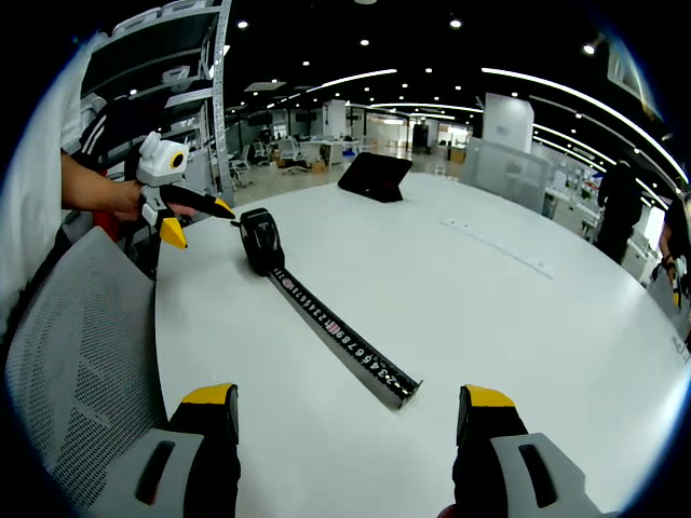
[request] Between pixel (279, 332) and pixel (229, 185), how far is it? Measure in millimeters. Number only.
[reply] 968
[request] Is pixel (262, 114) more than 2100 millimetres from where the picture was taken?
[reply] Yes.
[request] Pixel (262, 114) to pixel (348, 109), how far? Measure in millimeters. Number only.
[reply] 2158
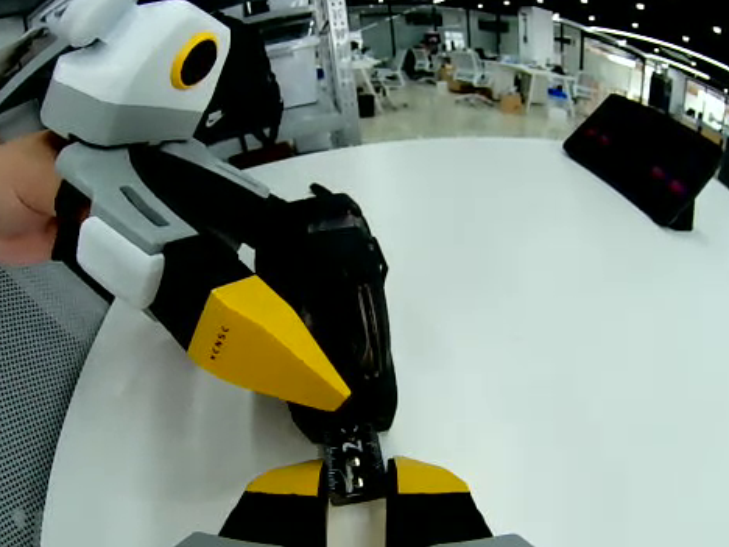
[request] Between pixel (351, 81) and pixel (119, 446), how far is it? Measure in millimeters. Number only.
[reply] 877
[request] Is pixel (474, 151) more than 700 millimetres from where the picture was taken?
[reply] No.
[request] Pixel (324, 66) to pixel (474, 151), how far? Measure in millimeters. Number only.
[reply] 814
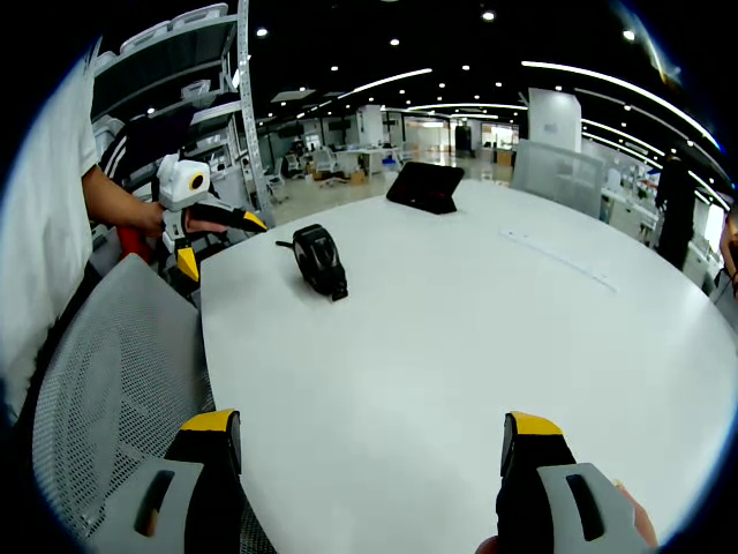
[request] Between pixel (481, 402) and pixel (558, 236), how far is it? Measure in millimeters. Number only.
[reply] 496
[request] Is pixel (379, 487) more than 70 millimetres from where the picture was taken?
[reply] Yes.
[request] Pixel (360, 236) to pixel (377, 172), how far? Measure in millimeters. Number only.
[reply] 4612
